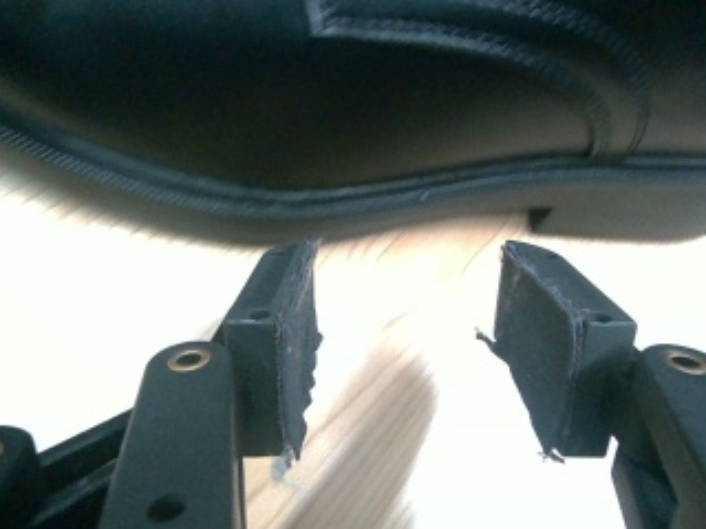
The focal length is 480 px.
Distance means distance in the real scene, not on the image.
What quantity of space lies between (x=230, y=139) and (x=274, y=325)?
62 mm

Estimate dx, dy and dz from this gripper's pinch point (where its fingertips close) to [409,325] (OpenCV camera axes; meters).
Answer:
(0.003, 0.009, 0.019)

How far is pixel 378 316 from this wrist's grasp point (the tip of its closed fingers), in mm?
21

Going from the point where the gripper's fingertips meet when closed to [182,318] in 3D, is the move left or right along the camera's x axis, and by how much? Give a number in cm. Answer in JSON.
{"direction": "left", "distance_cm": 5.6}

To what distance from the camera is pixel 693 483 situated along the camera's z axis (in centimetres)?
4.9

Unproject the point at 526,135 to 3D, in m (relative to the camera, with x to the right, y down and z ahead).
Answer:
(0.043, -0.032, 0.118)

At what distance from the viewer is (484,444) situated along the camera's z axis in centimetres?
11.9

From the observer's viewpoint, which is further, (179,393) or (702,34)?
(702,34)

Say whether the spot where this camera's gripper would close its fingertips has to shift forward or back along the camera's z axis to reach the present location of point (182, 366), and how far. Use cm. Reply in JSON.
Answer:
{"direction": "back", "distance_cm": 4.5}

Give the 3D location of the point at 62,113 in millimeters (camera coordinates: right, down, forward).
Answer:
(-68, -36, 114)

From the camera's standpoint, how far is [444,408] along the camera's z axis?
4.81 inches

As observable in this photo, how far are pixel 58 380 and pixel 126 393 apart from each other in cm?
1.6

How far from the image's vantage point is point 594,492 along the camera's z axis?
10.5 cm

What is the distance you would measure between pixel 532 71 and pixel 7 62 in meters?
0.12

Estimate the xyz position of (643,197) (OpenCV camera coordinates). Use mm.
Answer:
(85, -20, 138)

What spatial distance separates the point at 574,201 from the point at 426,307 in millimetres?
54

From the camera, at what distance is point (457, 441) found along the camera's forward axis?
0.389ft

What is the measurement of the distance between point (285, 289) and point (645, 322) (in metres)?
0.12

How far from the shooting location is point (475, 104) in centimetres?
10.8

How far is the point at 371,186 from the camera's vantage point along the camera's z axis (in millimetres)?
127

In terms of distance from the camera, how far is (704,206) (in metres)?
0.14

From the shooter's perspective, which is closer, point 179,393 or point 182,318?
point 179,393

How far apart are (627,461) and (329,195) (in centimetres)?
8.9

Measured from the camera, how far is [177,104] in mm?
109

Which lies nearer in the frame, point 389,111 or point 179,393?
point 179,393
